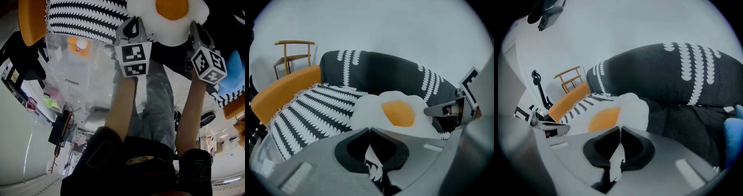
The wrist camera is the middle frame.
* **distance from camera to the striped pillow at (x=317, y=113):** 20 cm
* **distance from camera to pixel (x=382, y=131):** 9 cm
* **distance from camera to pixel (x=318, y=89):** 34 cm
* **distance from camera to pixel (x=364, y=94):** 39 cm
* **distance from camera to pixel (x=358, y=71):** 38 cm
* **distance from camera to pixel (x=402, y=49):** 33 cm
